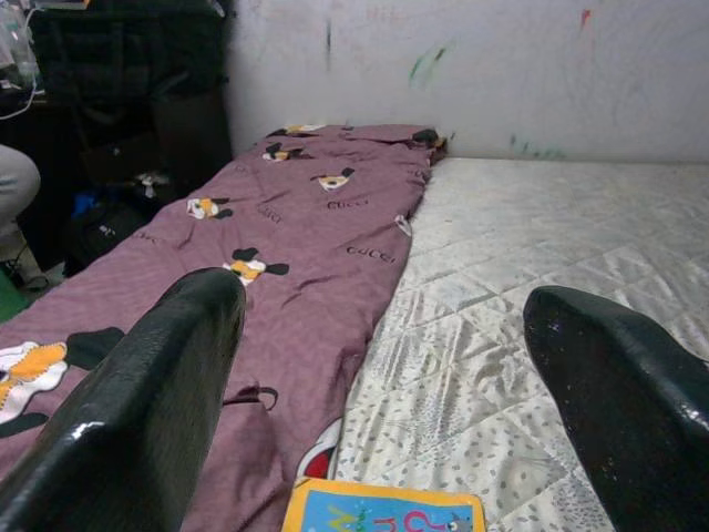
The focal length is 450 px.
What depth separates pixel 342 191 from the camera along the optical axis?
43.19 inches

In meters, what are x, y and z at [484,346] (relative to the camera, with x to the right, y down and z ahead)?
(0.177, 0.112, 0.630)

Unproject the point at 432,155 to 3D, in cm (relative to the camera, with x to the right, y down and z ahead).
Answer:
(21.5, -31.8, 130.5)

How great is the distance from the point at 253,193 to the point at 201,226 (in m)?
0.183

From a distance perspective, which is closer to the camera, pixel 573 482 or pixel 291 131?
pixel 573 482

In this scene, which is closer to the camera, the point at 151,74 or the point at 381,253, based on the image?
the point at 381,253

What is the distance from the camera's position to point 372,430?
514mm

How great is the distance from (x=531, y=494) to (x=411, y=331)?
0.902 feet

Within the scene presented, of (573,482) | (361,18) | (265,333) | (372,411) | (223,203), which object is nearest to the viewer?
(573,482)

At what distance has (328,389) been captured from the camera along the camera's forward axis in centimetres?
52.9

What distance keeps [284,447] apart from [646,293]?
61.6 cm

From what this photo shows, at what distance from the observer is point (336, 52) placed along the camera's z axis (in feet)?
4.491

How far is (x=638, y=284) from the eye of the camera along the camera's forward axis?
749mm

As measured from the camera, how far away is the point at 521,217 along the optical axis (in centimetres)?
99.7

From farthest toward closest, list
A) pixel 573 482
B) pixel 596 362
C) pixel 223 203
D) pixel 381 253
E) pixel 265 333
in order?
pixel 223 203, pixel 381 253, pixel 265 333, pixel 573 482, pixel 596 362

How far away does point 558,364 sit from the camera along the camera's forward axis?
0.089 metres

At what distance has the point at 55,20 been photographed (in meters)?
1.131

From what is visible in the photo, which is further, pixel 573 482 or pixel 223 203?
pixel 223 203

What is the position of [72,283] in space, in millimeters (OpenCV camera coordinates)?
(-517, 31, 815)

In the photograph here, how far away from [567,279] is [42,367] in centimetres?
80.8

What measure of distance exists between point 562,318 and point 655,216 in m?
1.082

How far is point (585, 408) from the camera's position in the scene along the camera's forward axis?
0.079 meters

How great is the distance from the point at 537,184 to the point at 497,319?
2.067 ft
